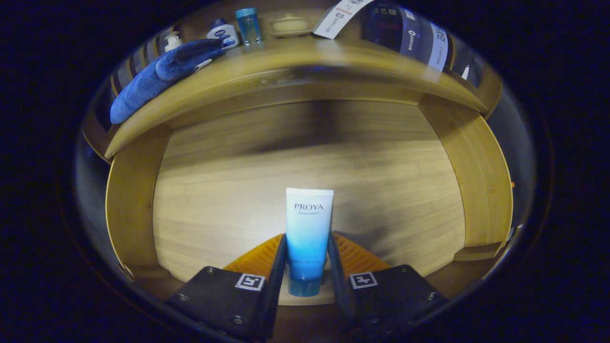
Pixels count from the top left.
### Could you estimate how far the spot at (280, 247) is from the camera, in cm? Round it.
about 11 centimeters

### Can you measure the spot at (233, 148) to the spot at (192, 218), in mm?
about 120 millimeters

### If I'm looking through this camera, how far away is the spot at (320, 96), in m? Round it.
about 0.21 meters

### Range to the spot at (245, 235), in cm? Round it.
about 15 centimeters

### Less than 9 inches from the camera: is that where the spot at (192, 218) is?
yes

